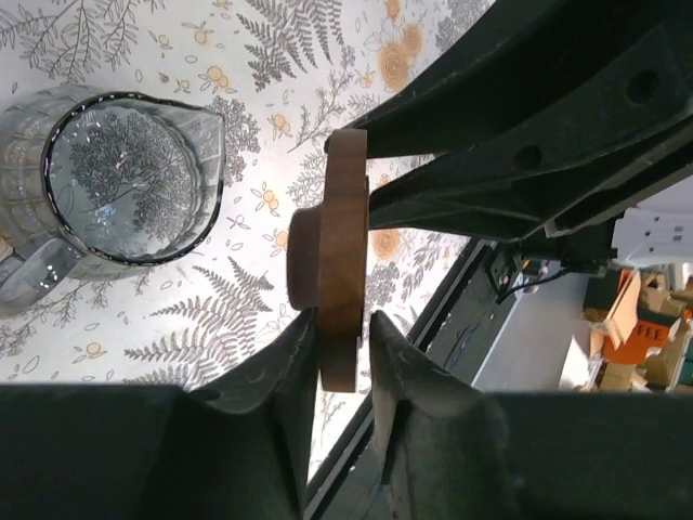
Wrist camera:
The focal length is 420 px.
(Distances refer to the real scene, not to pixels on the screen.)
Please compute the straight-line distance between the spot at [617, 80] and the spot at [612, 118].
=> 0.9cm.
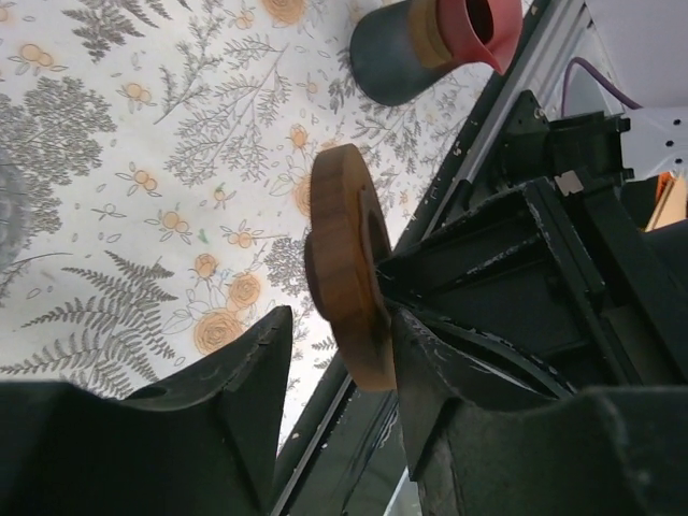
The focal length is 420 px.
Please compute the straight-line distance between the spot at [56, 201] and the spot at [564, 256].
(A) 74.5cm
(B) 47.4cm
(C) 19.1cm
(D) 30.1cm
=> D
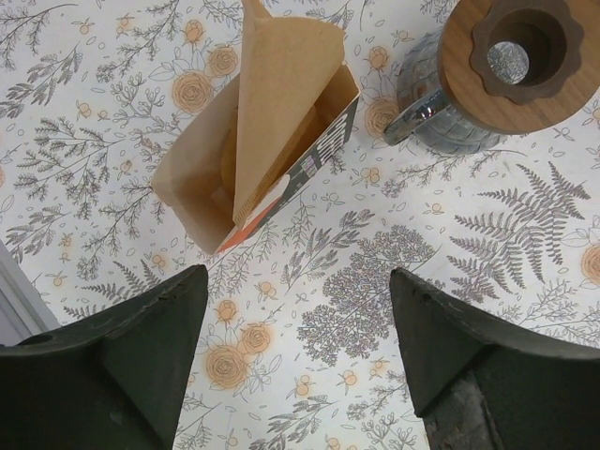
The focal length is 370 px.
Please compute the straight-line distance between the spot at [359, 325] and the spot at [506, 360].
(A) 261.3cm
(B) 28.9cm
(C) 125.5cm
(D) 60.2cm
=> B
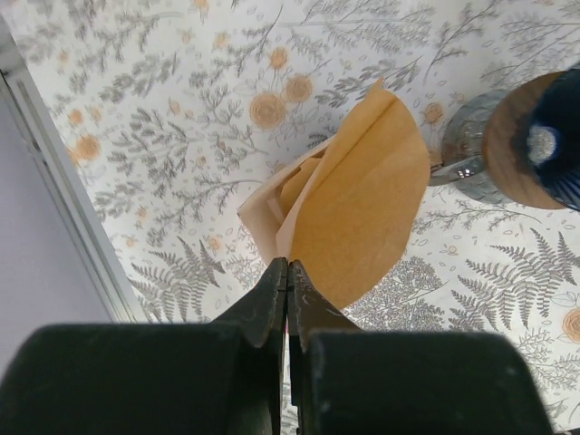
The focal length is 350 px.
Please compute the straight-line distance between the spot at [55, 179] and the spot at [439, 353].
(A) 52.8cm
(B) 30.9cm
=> A
